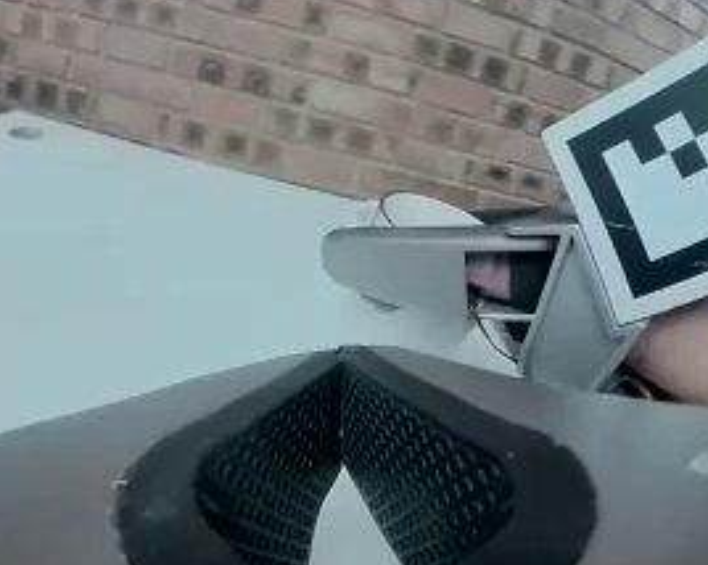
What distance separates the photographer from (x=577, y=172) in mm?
113

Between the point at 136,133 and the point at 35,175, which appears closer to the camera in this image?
the point at 35,175

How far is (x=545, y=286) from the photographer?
129 millimetres

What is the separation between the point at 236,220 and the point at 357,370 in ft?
1.46

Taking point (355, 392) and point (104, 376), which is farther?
point (104, 376)

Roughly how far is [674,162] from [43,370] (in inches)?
14.05

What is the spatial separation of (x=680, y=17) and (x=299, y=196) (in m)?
0.83

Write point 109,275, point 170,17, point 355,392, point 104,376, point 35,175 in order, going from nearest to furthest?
point 355,392
point 104,376
point 109,275
point 35,175
point 170,17

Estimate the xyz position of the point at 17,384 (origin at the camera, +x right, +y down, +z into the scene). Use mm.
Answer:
(-220, 86, 231)

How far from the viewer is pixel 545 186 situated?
0.72 m

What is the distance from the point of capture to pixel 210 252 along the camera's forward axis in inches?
17.33

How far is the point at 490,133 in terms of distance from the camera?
0.65 meters

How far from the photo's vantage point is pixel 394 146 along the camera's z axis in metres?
0.65

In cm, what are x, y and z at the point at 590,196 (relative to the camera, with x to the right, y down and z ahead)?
(7.2, -2.2, 11.2)

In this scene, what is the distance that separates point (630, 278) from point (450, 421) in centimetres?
7.0

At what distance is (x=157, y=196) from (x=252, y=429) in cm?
49.7

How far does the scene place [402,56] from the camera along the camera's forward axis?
1.854ft

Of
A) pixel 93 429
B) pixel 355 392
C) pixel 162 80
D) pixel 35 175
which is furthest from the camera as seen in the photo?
pixel 162 80

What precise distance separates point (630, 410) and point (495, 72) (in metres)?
0.65

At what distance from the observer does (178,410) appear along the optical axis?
9.3 centimetres

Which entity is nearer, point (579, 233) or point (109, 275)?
point (579, 233)

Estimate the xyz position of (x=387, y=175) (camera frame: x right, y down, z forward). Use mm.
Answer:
(60, -183, 681)

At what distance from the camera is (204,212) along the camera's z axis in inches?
19.82
